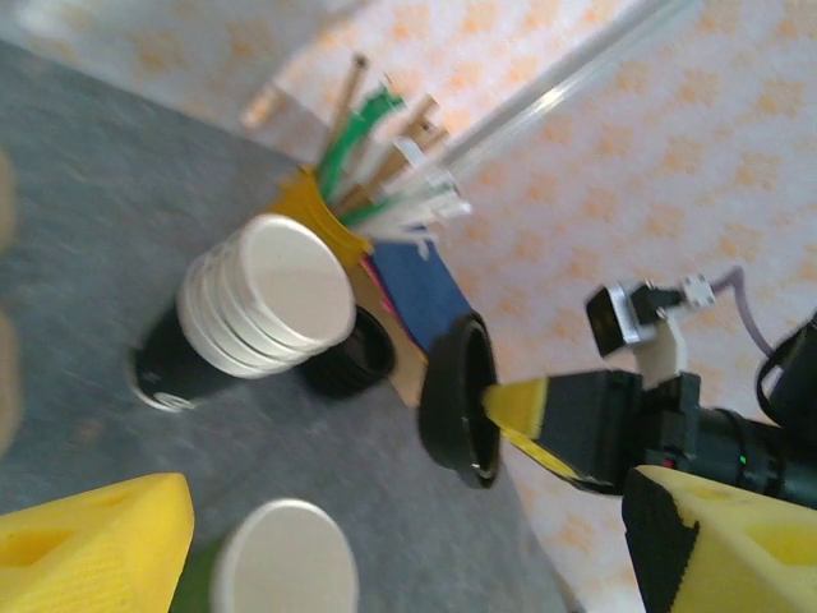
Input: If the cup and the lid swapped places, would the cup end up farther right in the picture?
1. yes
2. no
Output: 1
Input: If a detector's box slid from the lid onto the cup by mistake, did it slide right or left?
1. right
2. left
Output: 2
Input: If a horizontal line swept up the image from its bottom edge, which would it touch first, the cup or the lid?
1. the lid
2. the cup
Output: 2
